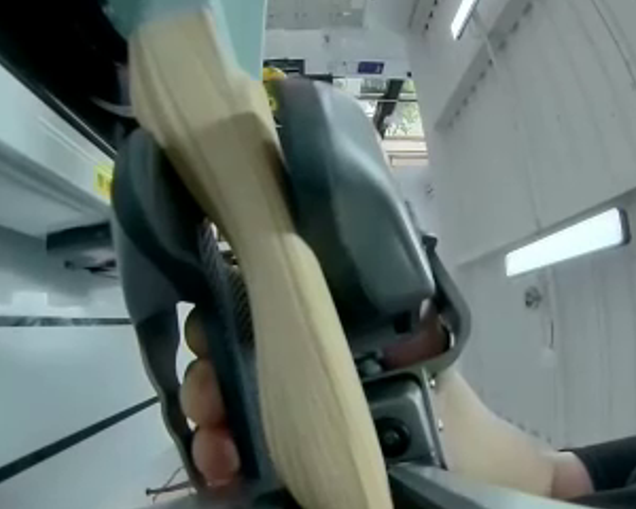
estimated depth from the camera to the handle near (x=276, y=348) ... 7.9 cm
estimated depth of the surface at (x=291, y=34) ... 378.1 cm
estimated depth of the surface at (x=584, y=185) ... 174.6 cm
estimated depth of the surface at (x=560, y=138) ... 193.6 cm
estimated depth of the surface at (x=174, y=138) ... 7.0 cm
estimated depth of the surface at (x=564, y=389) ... 183.3 cm
